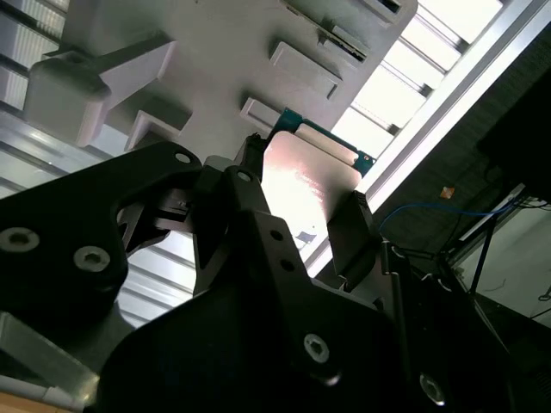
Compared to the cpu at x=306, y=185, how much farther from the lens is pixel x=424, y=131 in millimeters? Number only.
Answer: 144
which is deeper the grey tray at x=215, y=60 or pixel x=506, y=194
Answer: pixel x=506, y=194
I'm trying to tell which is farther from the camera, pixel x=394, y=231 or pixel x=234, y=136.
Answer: pixel x=394, y=231
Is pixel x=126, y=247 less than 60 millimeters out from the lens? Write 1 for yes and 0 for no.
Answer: 0
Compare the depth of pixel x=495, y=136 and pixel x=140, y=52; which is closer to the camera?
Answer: pixel x=140, y=52
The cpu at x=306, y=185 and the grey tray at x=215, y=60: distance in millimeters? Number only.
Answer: 160
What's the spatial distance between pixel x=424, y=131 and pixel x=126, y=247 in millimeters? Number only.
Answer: 275
